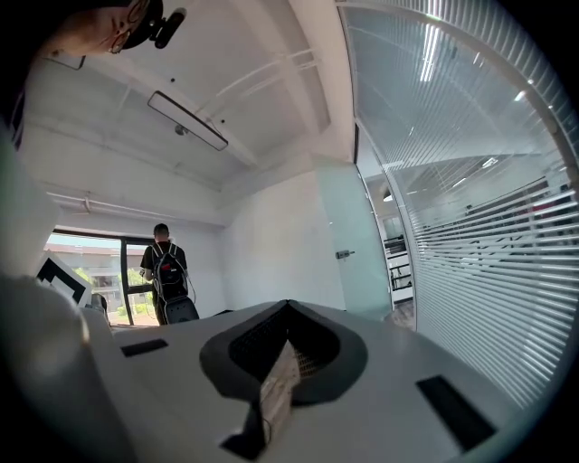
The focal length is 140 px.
[INFO] pixel of the pale green panel: column 348, row 243
[INFO] farther from lens, the point at column 204, row 189 or the point at column 302, row 279: the point at column 204, row 189
[INFO] farther target (the point at column 263, row 144, the point at column 386, row 173): the point at column 263, row 144
